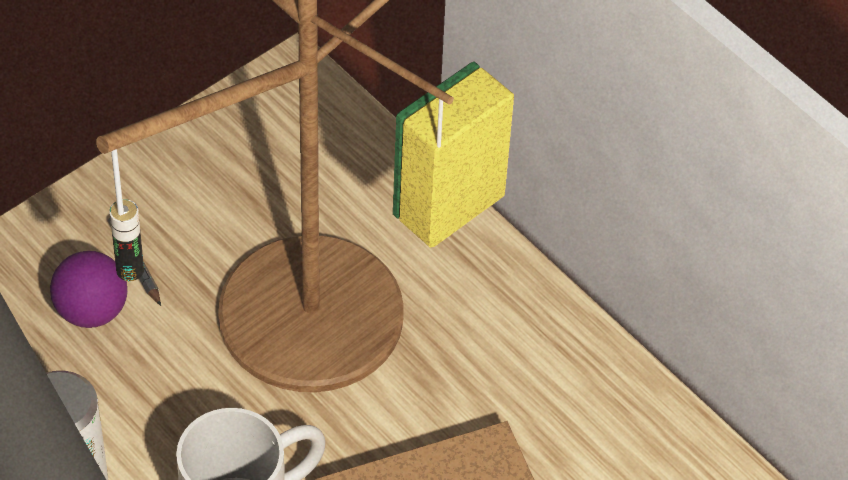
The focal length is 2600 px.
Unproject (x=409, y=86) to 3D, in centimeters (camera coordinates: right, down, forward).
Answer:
(-1.7, -18.2, 308.2)

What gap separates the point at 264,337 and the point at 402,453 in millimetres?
158

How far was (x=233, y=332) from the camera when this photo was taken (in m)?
1.913

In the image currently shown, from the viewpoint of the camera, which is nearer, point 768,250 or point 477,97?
point 477,97

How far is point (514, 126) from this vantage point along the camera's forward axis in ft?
7.486

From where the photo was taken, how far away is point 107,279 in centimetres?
189.3

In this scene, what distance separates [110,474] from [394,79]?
4.260 feet

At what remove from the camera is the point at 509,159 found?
2.322 m

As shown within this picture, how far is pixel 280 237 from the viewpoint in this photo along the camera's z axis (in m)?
1.984

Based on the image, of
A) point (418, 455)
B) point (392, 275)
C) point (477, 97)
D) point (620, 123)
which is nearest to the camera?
point (477, 97)

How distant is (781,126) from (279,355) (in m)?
0.413

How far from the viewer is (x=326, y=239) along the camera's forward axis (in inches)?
77.41

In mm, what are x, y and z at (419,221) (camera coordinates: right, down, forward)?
(-3, -12, 1707)

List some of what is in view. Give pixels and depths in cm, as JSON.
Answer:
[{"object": "mug", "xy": [243, 448], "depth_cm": 181.8}, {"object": "battery", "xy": [127, 241], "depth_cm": 166.4}]

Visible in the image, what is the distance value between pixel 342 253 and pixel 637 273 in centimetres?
38.0

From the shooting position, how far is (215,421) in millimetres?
1787

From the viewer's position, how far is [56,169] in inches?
117.87

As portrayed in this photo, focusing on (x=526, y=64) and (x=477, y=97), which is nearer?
(x=477, y=97)
